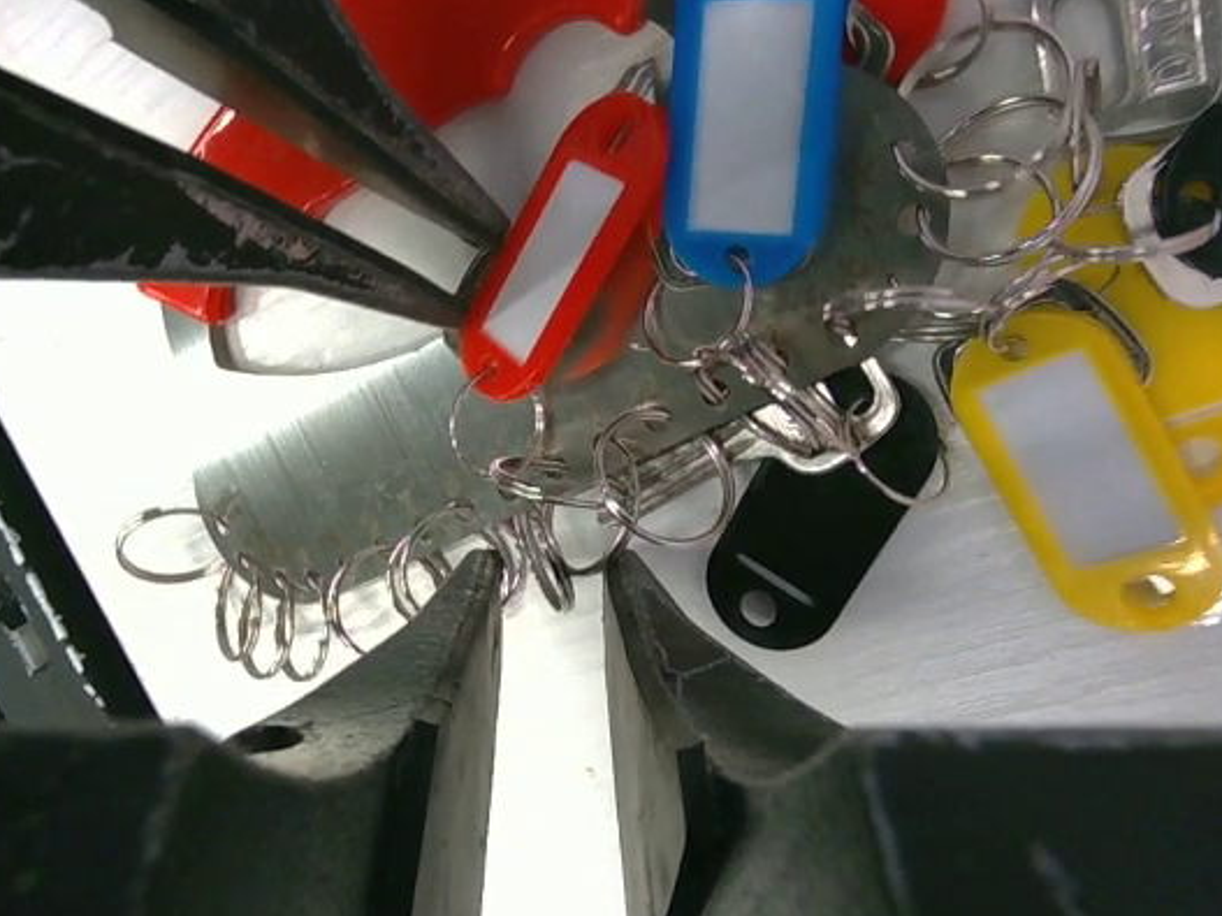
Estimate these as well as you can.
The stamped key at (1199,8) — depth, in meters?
I'd estimate 0.104 meters.
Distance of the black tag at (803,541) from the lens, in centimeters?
Around 13.8 centimeters.
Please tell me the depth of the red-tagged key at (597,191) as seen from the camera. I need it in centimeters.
I'd estimate 12.5 centimeters.
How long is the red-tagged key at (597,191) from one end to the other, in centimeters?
4.7 centimeters end to end.
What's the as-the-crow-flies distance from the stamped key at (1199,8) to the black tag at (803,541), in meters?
Around 0.082 meters.
